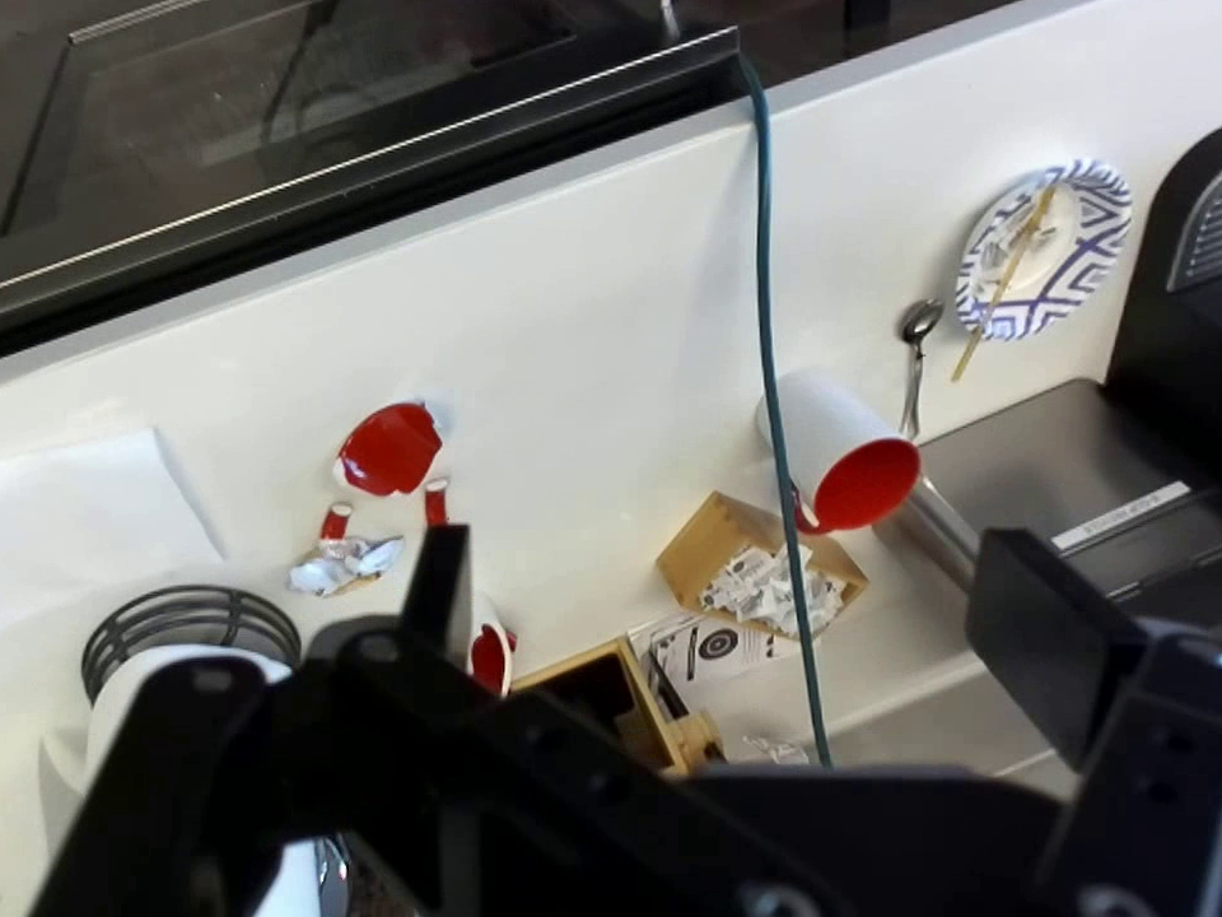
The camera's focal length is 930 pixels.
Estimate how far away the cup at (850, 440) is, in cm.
71.7
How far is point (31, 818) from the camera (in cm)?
80.9
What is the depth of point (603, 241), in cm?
64.3
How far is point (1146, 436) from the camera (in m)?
0.817
